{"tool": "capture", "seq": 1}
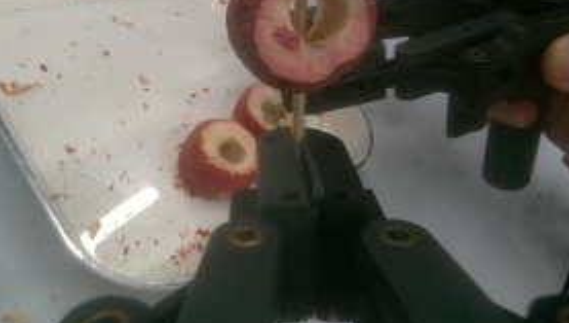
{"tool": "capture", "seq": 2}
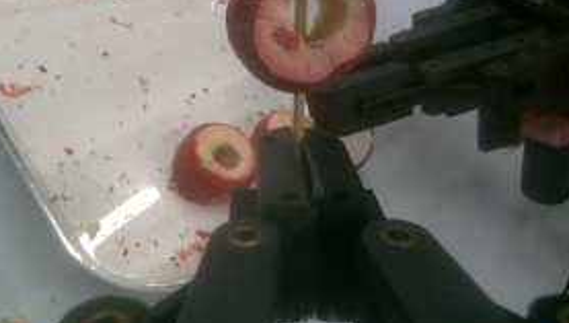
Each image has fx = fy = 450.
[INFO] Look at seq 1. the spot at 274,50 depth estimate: 80 mm.
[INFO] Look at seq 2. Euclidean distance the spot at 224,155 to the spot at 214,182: 13 mm.
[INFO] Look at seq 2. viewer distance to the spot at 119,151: 160 mm.
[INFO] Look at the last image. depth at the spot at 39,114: 151 mm.
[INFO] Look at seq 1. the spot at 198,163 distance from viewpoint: 157 mm.
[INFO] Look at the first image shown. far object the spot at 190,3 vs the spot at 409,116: The spot at 409,116.
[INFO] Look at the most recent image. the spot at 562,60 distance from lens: 161 mm.
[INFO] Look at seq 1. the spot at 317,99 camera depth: 171 mm.
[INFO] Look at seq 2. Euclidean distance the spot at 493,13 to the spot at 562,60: 45 mm.
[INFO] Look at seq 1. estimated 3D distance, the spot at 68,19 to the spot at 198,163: 88 mm.
